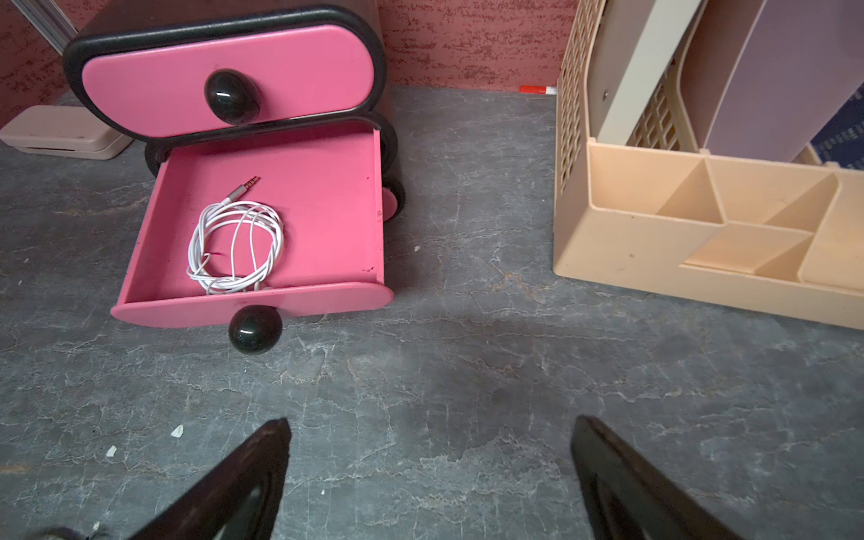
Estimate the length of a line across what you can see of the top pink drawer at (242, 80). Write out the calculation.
Actual size ~ 18.1 cm
Endpoints: (92, 102), (372, 62)
Size in pixels = sqrt((372 - 92)**2 + (102 - 62)**2) = 283 px
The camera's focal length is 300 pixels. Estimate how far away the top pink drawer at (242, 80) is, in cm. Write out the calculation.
Depth = focal length * actual size / size in pixels = 300 * 18.1 / 283 = 19.2 cm
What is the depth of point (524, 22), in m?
0.402
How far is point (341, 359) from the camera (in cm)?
25.8
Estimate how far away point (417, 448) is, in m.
0.222
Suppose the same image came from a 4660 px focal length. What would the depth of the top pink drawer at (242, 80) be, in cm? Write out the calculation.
Depth = focal length * actual size / size in pixels = 4660 * 18.1 / 283 = 298.0 cm
